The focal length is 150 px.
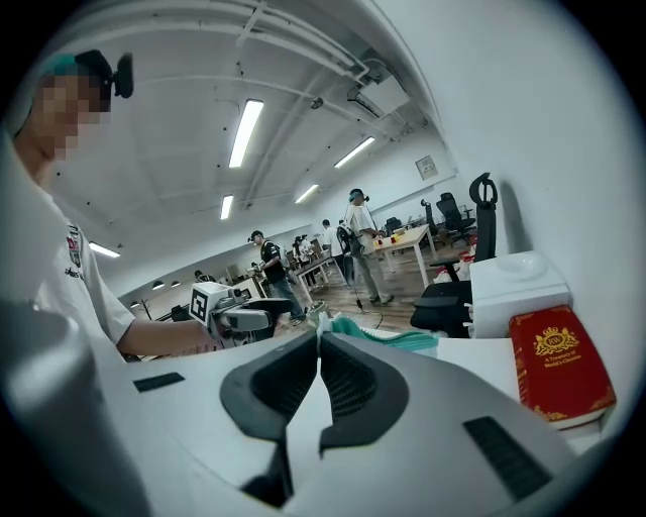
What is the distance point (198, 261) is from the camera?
4069mm

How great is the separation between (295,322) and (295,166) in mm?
4043

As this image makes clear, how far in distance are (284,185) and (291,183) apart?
257 mm

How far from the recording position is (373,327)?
170.9 centimetres

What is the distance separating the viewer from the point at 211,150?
2.295 m

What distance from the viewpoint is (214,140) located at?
2106 mm

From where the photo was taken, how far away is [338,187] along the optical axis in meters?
5.487

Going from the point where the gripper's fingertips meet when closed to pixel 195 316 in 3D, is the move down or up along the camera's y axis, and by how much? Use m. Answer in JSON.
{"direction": "down", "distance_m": 0.061}

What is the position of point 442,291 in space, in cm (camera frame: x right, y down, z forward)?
(94.7, 26.8, 99.1)

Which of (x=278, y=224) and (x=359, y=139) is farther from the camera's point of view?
(x=278, y=224)

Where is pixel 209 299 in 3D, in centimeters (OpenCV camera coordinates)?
(-19.7, 7.6, 23.2)

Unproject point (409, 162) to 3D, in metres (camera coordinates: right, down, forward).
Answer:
(2.476, -2.644, 3.529)

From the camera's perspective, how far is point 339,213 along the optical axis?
590.4 cm

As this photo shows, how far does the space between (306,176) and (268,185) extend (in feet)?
4.185

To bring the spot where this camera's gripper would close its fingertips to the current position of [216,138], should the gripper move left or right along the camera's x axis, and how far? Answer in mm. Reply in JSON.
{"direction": "left", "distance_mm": 1905}

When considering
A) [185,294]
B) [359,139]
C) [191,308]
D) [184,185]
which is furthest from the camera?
[185,294]

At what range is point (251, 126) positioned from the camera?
147.4 centimetres

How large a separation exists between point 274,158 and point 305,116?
50.22 inches

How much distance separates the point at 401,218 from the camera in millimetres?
4415

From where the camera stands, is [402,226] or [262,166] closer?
[262,166]

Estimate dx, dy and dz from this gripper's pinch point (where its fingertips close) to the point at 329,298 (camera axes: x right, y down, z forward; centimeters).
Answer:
(20.1, 83.8, 310.3)

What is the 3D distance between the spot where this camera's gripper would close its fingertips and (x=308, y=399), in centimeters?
42.3

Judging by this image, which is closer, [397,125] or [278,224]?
[397,125]

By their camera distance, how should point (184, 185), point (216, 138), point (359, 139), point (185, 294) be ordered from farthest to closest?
point (185, 294)
point (359, 139)
point (184, 185)
point (216, 138)

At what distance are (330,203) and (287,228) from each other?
6.678 ft

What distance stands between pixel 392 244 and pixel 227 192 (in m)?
4.488

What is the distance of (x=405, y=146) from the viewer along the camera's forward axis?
340.4 centimetres
